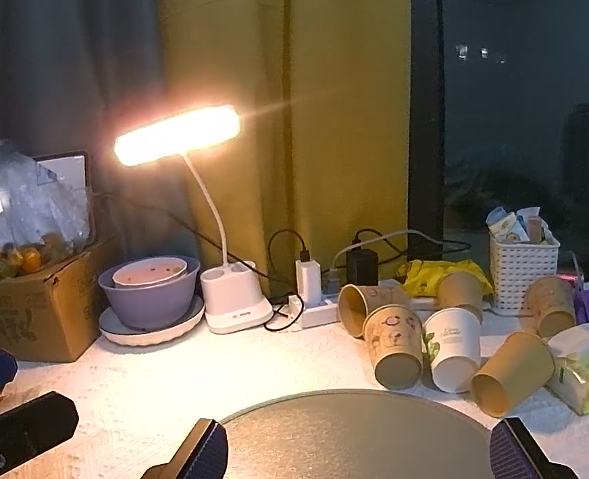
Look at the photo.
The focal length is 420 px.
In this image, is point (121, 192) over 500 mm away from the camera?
yes

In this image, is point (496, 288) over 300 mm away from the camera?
yes

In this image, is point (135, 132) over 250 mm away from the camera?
yes

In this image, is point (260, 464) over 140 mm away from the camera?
yes

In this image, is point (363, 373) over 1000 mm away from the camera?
no

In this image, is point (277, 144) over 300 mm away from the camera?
yes

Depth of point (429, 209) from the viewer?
It's 668 mm away.

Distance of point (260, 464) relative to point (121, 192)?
Roughly 532 mm in a straight line.

